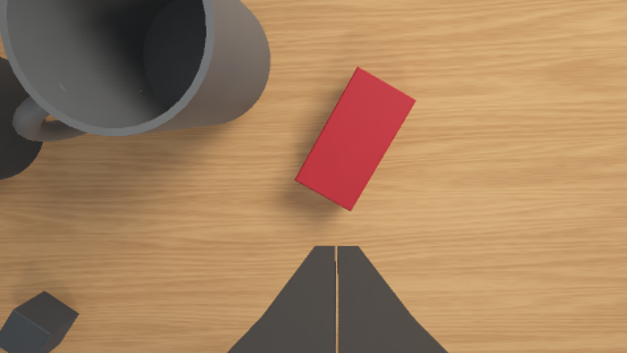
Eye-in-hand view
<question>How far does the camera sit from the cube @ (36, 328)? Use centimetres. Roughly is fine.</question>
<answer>Looks like 27 cm.</answer>
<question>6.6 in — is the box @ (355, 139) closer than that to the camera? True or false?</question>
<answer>False.</answer>
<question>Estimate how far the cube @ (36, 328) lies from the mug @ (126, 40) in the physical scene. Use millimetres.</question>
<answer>About 183 mm.</answer>
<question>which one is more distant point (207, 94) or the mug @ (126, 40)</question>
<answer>The mug @ (126, 40) is further.</answer>
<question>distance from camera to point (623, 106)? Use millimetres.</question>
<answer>Looks like 242 mm.</answer>
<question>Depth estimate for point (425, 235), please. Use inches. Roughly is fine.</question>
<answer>The camera is 10 in from point (425, 235).</answer>
